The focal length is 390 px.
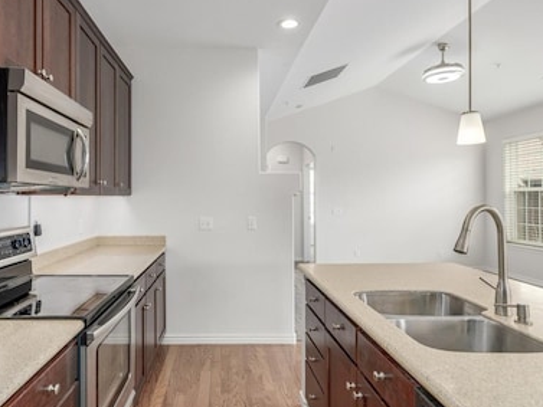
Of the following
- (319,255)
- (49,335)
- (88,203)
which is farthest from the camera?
(319,255)

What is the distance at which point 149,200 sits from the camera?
134 inches

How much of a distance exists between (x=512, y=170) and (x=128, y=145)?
633 centimetres

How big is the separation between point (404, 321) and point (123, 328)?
123 centimetres

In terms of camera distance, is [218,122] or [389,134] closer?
[218,122]

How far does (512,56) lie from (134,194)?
4.65 meters

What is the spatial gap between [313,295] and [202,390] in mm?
1133

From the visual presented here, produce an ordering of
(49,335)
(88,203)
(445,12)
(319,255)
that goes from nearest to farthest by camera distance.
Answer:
1. (49,335)
2. (88,203)
3. (445,12)
4. (319,255)

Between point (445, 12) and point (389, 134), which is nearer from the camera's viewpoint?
point (445, 12)

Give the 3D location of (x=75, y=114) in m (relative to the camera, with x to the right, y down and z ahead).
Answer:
(-0.94, -0.43, 1.77)

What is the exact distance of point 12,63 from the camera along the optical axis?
1.38 metres

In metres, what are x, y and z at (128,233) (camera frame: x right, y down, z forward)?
(-1.28, 0.27, 3.37)

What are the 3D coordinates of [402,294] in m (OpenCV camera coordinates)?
(0.60, 0.42, 1.96)

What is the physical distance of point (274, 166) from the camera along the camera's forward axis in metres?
7.98

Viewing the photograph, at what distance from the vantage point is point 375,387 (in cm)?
137

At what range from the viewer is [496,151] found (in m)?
7.24

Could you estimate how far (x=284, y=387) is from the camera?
9.11 feet

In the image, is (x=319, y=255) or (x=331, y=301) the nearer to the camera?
(x=331, y=301)

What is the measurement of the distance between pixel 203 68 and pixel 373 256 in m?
4.94

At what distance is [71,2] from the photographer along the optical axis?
6.56 ft

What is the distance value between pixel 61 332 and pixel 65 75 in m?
1.33

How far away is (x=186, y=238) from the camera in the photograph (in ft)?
11.3

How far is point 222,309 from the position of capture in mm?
3507
